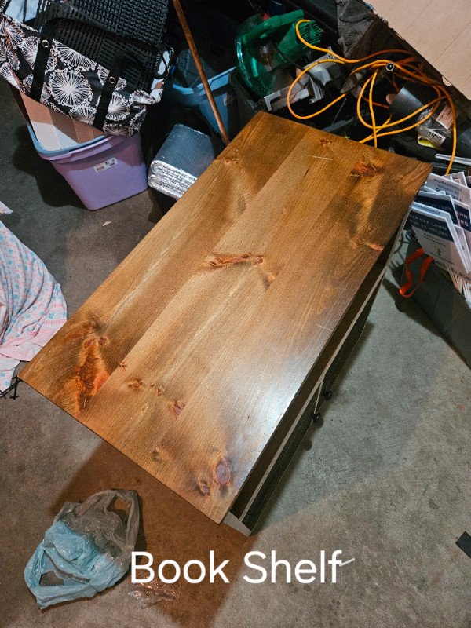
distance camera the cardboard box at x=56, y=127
1.78 m

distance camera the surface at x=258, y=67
1.57 m

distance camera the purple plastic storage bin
1.82 m

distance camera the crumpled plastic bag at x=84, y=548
1.36 m

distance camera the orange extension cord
1.42 m

